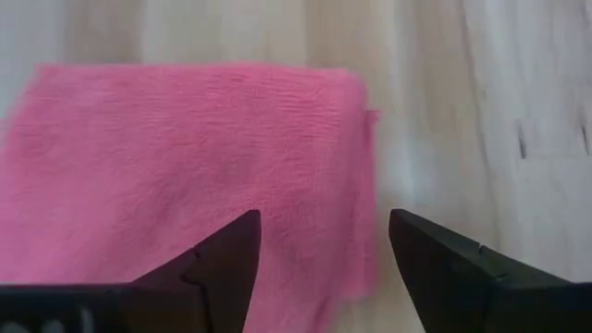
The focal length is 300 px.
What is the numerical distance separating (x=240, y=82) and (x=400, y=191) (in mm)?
90

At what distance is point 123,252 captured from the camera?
133mm

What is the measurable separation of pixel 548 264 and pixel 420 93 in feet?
0.309

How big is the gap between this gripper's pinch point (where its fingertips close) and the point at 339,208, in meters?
0.024

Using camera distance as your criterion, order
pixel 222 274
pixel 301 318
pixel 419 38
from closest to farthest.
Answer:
pixel 222 274 < pixel 301 318 < pixel 419 38

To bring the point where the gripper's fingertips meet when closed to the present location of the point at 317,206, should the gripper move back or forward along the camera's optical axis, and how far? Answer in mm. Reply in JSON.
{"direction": "forward", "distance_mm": 21}

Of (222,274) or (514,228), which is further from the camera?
(514,228)

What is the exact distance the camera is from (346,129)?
0.446ft

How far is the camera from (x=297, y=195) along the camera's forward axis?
132mm

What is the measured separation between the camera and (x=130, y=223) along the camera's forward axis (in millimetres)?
134

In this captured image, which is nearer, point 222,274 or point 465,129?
point 222,274

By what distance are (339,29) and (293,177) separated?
8.0 centimetres

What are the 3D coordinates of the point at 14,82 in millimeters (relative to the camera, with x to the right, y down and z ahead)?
(-155, -46, 162)

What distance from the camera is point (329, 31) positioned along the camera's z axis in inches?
6.00

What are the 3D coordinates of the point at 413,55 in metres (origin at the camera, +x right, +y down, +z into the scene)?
(0.057, -0.055, 0.147)

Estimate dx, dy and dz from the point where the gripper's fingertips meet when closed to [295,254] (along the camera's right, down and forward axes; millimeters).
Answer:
(-12, 19, 20)

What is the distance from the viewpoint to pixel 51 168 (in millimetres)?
137

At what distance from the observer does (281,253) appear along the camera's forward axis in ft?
0.423

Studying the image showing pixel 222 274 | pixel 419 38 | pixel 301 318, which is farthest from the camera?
pixel 419 38

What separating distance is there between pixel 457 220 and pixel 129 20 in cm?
19.6

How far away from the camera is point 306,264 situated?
12.9 cm

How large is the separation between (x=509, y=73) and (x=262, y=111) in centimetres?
12.0

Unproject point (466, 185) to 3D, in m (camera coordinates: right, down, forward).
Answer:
(0.077, 0.008, 0.138)

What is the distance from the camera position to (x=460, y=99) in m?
0.143

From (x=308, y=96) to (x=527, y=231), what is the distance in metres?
0.116

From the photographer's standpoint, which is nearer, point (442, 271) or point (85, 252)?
point (442, 271)

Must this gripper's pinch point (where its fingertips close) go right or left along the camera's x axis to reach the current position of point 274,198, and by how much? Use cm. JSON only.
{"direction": "left", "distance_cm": 2.1}
